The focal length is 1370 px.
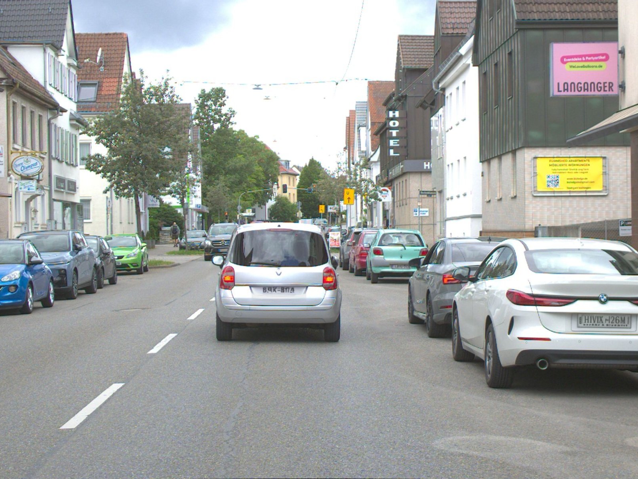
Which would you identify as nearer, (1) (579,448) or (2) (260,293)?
(1) (579,448)

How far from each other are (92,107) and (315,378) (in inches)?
1931

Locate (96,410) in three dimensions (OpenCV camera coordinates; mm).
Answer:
(-1852, 1417, 11355)

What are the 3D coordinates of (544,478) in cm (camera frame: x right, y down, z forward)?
(141, 149, 860)

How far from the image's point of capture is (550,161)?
37399mm

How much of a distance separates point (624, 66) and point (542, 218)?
12194 millimetres

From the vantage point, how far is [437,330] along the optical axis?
19.0 meters

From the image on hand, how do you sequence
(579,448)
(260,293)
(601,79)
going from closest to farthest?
(579,448), (260,293), (601,79)

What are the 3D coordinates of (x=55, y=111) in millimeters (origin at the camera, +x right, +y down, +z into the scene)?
(-10171, -4917, 52667)

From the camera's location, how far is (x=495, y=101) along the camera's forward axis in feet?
146

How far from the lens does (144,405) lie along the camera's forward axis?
1159cm

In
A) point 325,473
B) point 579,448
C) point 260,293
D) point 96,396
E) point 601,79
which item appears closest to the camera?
point 325,473

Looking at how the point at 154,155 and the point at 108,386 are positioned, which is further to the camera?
the point at 154,155

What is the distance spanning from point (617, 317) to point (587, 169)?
25.8m

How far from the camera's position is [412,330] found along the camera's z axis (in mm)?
20528

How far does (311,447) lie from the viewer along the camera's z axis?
958 cm

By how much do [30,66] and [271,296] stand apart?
37.3m

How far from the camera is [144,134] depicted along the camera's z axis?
55.1 meters

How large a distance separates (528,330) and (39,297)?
15.7 meters

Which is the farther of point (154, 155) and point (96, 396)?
point (154, 155)

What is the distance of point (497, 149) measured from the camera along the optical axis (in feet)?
145

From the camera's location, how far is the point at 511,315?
1265 cm

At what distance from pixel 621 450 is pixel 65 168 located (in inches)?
1847
